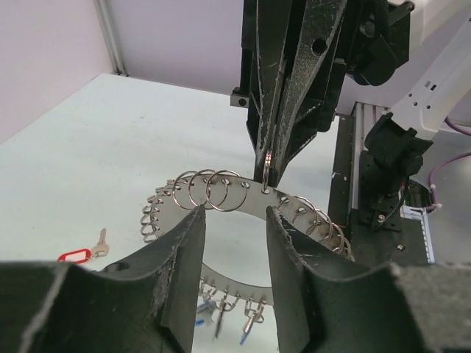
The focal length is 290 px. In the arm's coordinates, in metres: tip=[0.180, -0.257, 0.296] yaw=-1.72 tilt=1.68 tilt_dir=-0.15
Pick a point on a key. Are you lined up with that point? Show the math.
Key: at (100, 250)
Where the gripper would land if lowered straight down: below the image
Error right in the image: about -0.214 m
Error up in the image: about 0.152 m
Image right, in the arm's axes = (cos(yaw), sin(yaw)) = (cos(-1.72), sin(-1.72)) = (-0.149, -0.989)
Image up, in the arm's axes = (-sin(yaw), cos(yaw)) = (0.989, -0.149)
Move = error right * image right + error up * image up = -0.214 * (-0.149, -0.989) + 0.152 * (0.989, -0.149) = (0.182, 0.189) m
New position = tip + move = (0.180, -0.257) + (0.182, 0.189) = (0.362, -0.068) m
Distance to move = sqrt(0.182^2 + 0.189^2) = 0.262 m
Lined up (within 0.02 m)? 0.262 >= 0.02, so no
